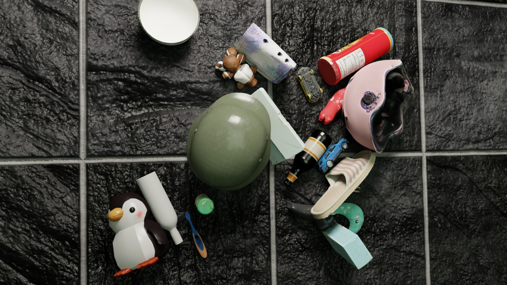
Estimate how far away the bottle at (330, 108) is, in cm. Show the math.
Opposite edges: (345, 87), (320, 121)
Real span across the line of sight ~ 12.3 cm
Apparent span = sqrt((345 - 320)**2 + (121 - 87)**2) = 42 px
Focal length ~ 360 px
Depth = focal length * real span / apparent span = 360 * 12.3 / 42 = 105.4 cm
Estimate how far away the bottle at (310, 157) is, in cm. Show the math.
Opposite edges: (325, 132), (286, 185)
Real span across the line of sight ~ 18.5 cm
Apparent span = sqrt((325 - 286)**2 + (185 - 132)**2) = 66 px
Depth = focal length * real span / apparent span = 360 * 18.5 / 66 = 100.9 cm
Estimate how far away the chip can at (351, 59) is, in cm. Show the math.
Opposite edges: (320, 74), (392, 37)
Real span across the line of sight ~ 23.7 cm
Apparent span = sqrt((392 - 320)**2 + (74 - 37)**2) = 81 px
Depth = focal length * real span / apparent span = 360 * 23.7 / 81 = 105.3 cm
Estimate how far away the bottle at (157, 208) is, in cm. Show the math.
Opposite edges: (145, 175), (180, 243)
Real span across the line of sight ~ 19.9 cm
Apparent span = sqrt((180 - 145)**2 + (243 - 175)**2) = 76 px
Depth = focal length * real span / apparent span = 360 * 19.9 / 76 = 94.3 cm
